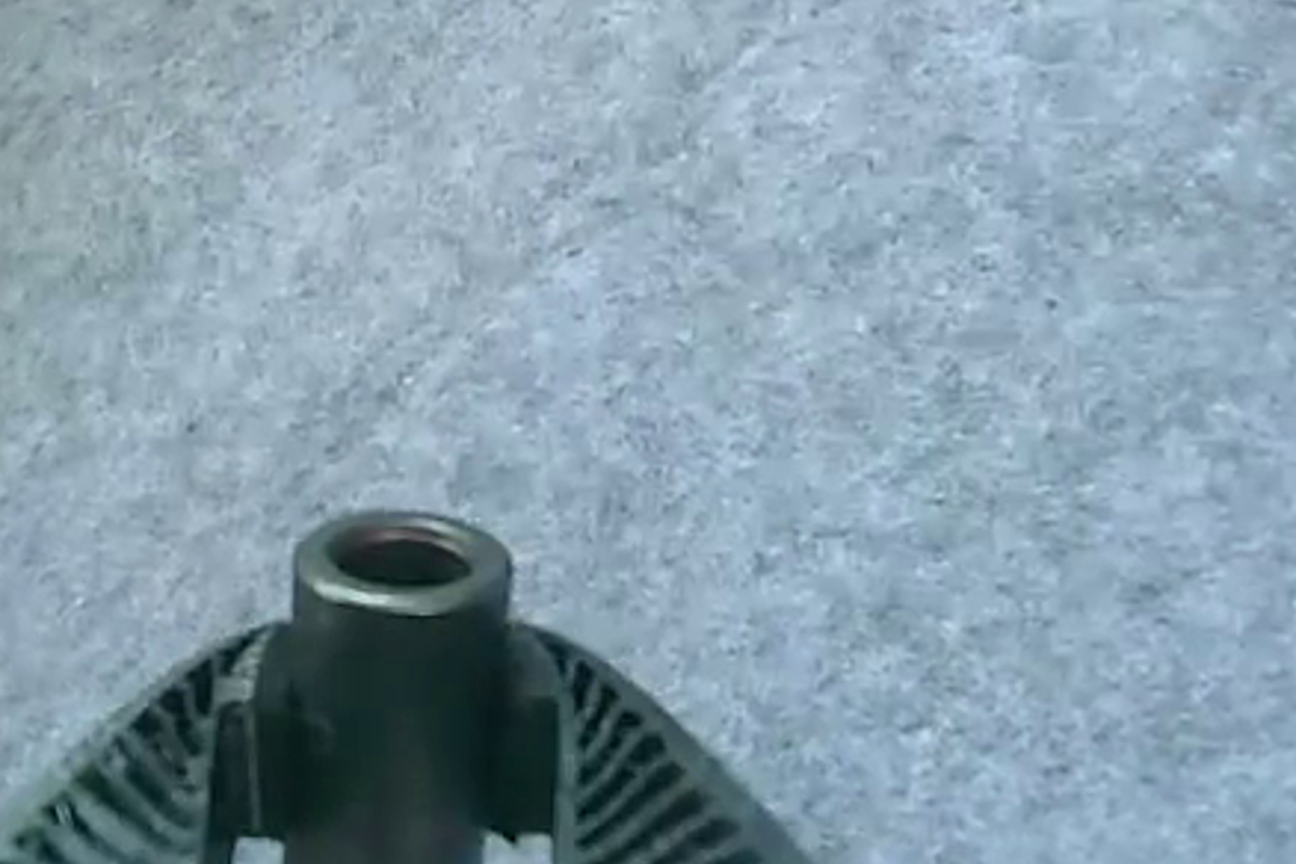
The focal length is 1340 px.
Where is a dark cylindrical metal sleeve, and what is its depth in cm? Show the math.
Pixel: (392, 643)
Endpoints: (302, 729), (488, 743)
Size in the image = √((488 − 302)² + (743 − 729)²) = 187 px
True size ≈ 1.6 cm
Depth = focal length × true size ÷ size in the image = 1340 × 1.6 ÷ 187 = 11.5 cm
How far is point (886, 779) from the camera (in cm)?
16.7
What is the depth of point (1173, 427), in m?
0.169
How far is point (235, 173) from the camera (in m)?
0.236
